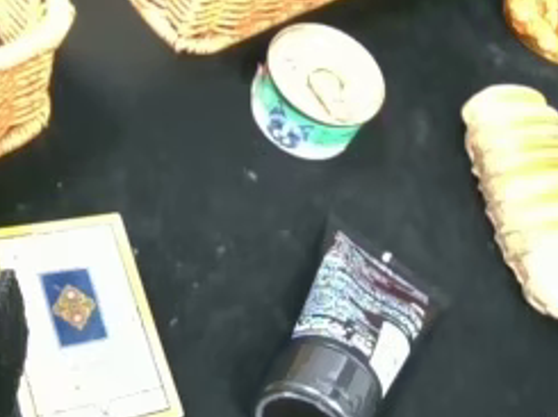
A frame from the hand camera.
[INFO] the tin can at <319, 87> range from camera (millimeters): 372
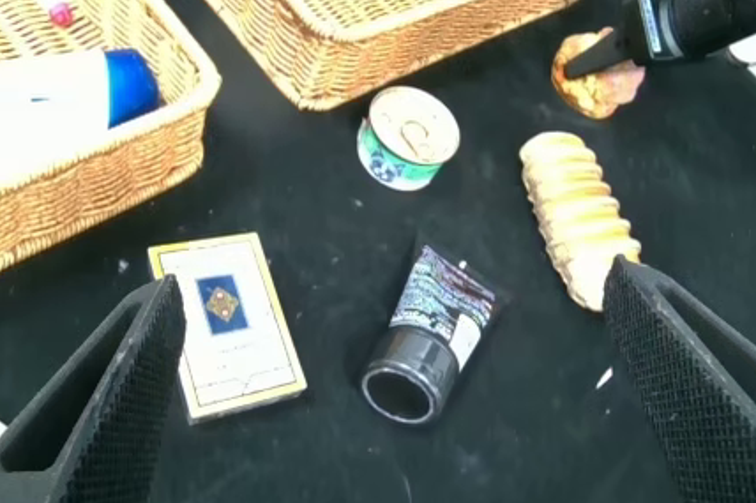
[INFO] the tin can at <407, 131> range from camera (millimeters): 376
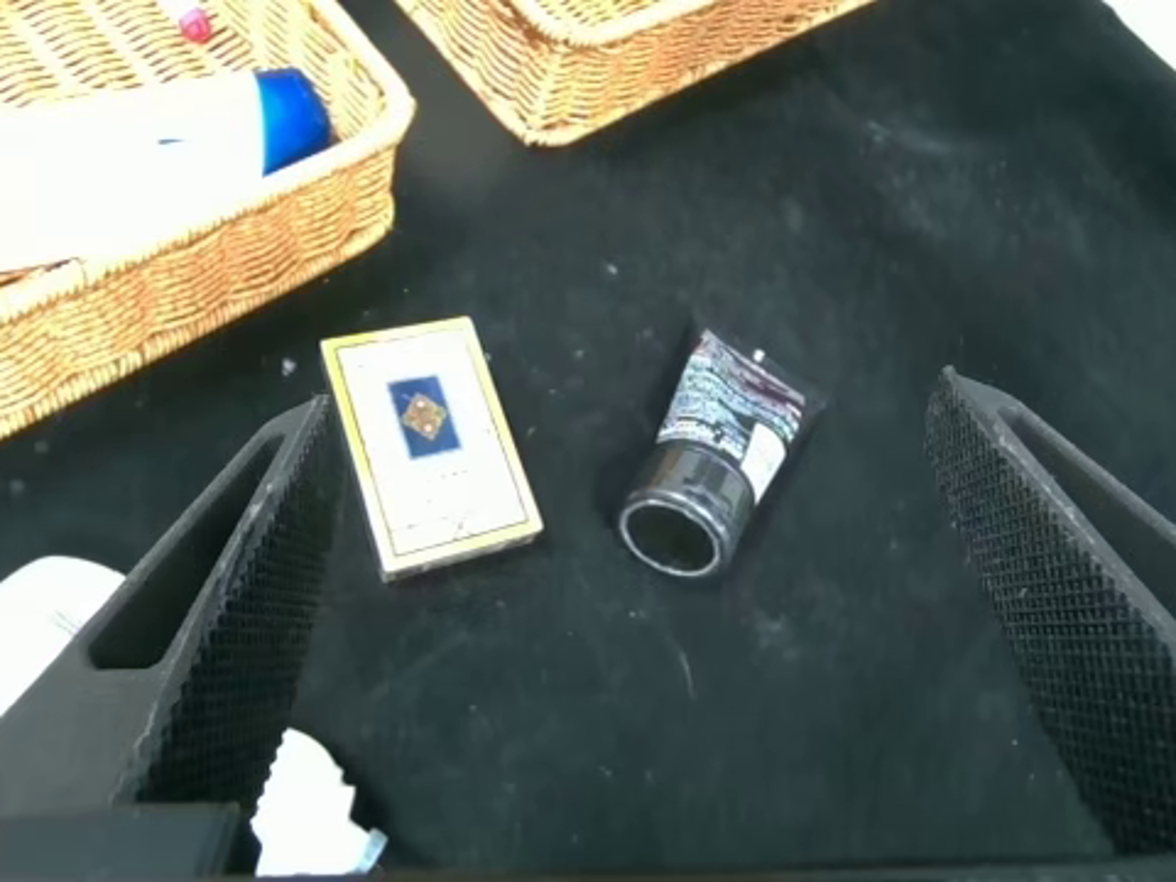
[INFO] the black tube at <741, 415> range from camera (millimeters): 332
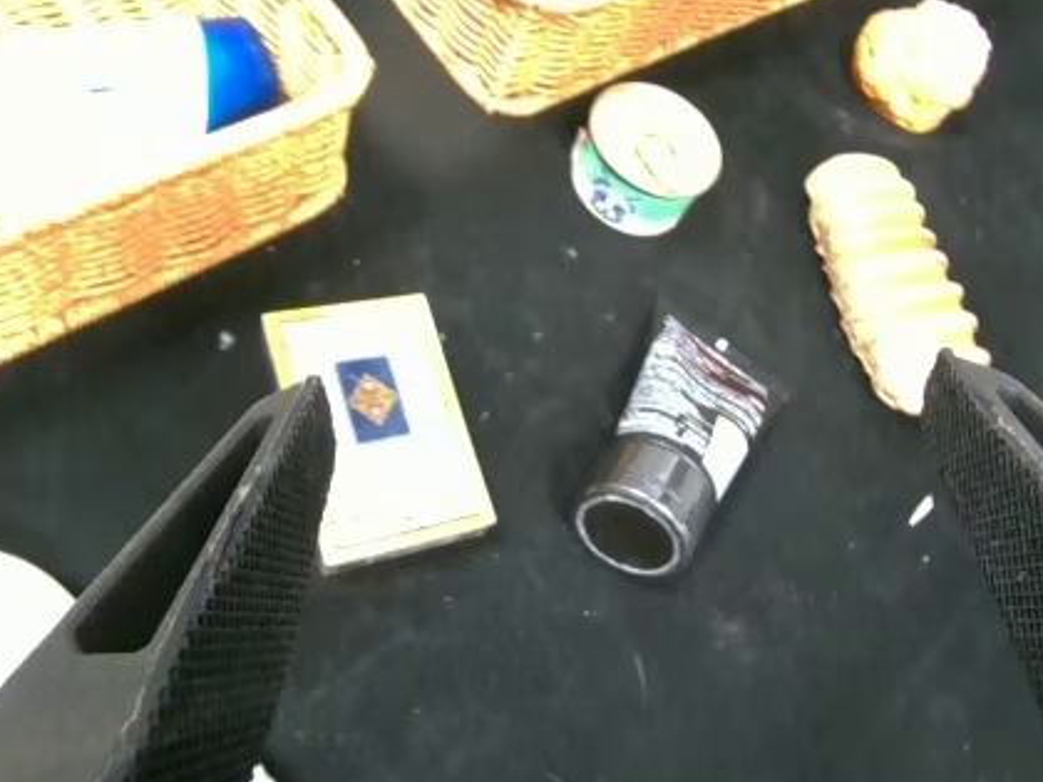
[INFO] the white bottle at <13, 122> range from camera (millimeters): 263
